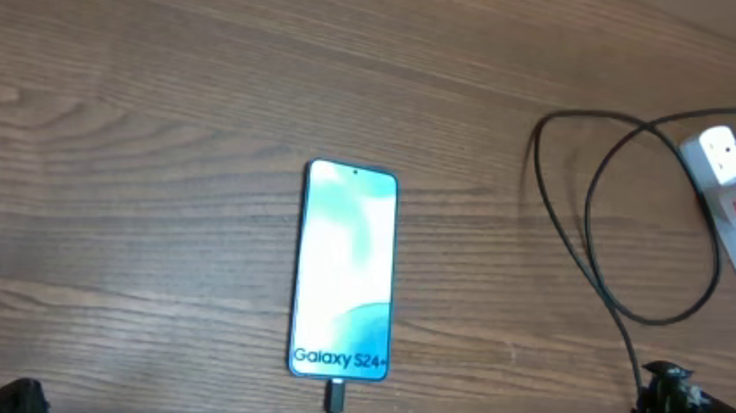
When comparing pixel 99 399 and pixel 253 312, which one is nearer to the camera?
pixel 99 399

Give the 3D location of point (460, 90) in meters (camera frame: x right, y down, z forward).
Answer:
(0.082, -0.104, 0.518)

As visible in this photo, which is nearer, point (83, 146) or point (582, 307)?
point (83, 146)

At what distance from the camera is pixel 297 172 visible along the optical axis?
0.429 metres

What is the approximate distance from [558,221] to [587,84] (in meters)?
0.159

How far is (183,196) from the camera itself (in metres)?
0.386

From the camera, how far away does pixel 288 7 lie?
45.9cm

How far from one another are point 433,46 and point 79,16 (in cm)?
29.3

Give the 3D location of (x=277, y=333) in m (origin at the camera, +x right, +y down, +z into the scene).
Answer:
(-0.063, 0.088, 0.393)

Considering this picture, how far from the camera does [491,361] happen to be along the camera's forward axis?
1.527ft

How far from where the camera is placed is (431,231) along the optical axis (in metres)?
0.470

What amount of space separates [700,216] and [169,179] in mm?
541

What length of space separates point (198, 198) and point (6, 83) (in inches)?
5.67

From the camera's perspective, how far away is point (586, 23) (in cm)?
61.6

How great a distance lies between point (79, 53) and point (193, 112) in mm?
86

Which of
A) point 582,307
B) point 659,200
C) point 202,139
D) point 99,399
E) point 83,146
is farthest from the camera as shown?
point 659,200

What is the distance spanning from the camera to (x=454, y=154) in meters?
0.498

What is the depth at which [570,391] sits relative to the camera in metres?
0.494

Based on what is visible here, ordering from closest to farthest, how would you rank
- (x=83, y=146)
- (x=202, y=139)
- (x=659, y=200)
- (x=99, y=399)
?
1. (x=99, y=399)
2. (x=83, y=146)
3. (x=202, y=139)
4. (x=659, y=200)

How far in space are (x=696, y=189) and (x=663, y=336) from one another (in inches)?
6.82

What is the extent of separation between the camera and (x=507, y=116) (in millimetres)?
535

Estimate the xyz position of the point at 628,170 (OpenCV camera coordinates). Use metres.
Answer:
(0.260, -0.036, 0.590)

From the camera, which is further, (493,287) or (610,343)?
(610,343)
